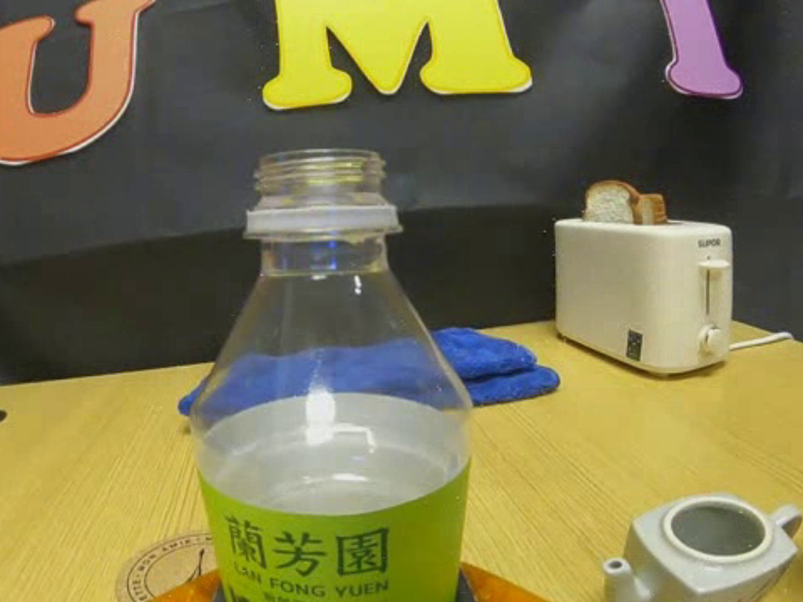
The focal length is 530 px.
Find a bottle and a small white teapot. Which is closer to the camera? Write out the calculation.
Bottle: at (332, 408), depth ≈ 8.8 cm
Small white teapot: at (696, 601), depth ≈ 12.1 cm
Compare the depths: 8.8 < 12.1
Answer: bottle
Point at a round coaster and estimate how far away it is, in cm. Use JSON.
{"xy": [176, 559], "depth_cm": 24.9}
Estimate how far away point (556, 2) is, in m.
0.513
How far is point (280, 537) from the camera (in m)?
0.086
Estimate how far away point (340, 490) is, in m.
0.084
